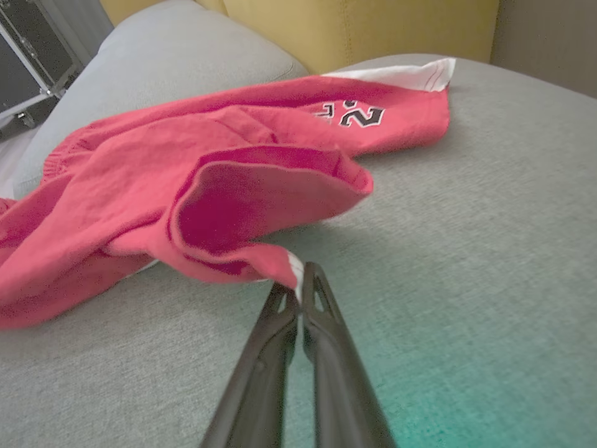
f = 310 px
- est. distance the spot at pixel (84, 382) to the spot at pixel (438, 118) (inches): 9.1
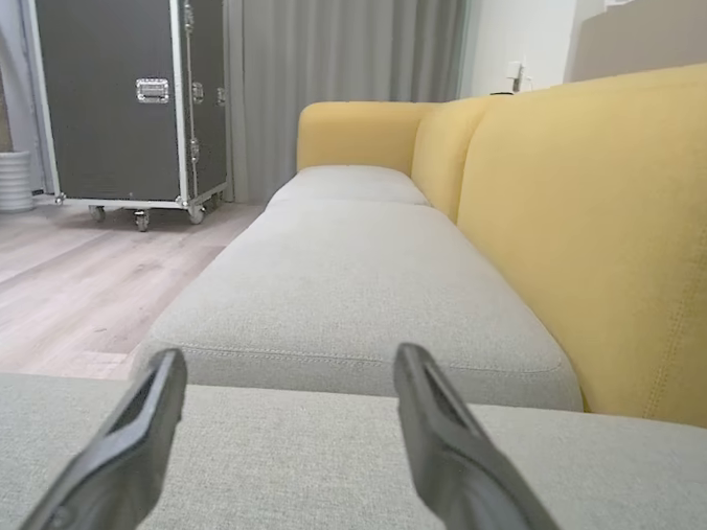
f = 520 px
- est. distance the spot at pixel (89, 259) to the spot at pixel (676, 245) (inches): 81.9
